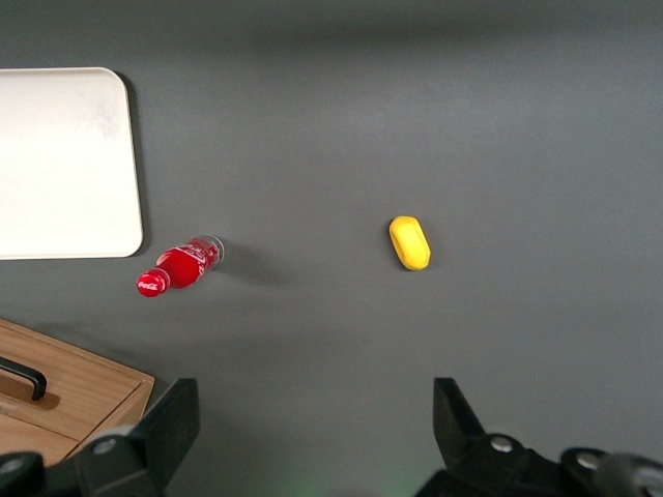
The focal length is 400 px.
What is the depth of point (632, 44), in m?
0.546
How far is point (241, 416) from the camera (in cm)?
64.9
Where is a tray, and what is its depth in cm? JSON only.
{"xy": [62, 166], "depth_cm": 57.5}
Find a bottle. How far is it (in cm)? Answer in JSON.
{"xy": [178, 265], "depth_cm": 46.9}
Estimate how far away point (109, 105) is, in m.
0.559
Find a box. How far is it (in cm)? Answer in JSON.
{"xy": [62, 399], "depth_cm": 52.0}
